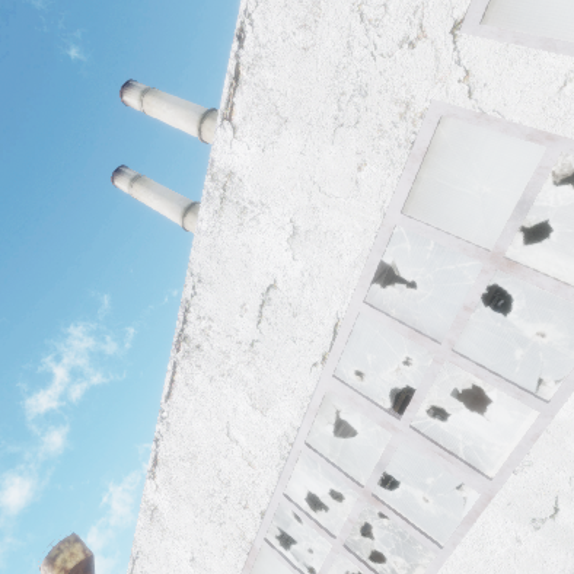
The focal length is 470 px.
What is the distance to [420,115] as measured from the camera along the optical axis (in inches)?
205

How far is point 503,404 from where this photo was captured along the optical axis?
41.4 ft

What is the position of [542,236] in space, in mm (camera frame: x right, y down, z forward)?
(10879, -2281, 21648)

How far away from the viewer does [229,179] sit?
6.82 metres

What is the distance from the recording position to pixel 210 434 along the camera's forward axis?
8.82 meters

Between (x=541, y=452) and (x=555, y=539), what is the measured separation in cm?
108

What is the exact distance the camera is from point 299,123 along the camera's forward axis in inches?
235

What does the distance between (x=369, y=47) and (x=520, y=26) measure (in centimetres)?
1268

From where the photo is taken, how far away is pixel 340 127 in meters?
5.71

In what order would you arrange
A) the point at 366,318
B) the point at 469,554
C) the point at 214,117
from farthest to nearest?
the point at 214,117 → the point at 366,318 → the point at 469,554

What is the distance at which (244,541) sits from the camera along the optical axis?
919 centimetres

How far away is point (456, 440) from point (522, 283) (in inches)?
282

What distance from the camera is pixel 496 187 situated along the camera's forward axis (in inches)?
864

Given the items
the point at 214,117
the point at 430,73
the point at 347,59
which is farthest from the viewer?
the point at 214,117

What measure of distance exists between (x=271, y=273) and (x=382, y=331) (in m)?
14.6

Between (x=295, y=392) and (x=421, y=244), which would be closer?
(x=295, y=392)

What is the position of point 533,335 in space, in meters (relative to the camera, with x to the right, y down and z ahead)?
(5.87, 1.12, 12.25)

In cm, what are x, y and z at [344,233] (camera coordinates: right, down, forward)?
(71, -71, 612)

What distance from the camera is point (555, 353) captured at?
459 inches

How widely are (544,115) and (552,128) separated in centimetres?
15

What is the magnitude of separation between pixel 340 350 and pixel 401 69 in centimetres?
367
